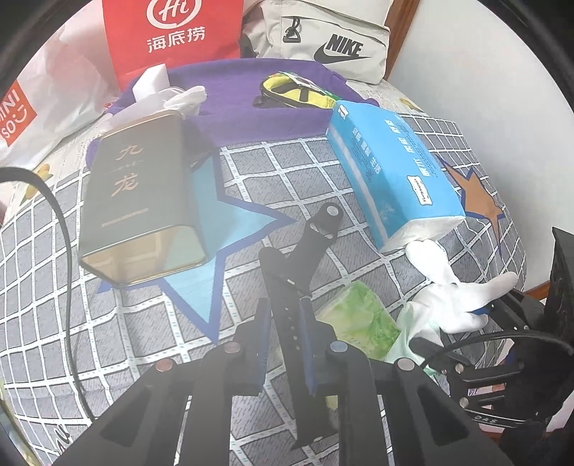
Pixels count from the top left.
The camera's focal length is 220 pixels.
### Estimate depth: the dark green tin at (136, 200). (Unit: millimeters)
102

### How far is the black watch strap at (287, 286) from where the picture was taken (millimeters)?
148

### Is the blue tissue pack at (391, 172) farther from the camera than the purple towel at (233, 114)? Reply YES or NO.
NO

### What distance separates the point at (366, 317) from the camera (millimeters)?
133

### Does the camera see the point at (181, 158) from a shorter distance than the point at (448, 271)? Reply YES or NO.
YES

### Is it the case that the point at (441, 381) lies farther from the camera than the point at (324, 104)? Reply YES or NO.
NO

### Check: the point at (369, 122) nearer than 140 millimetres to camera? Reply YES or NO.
NO

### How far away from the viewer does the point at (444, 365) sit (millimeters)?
112

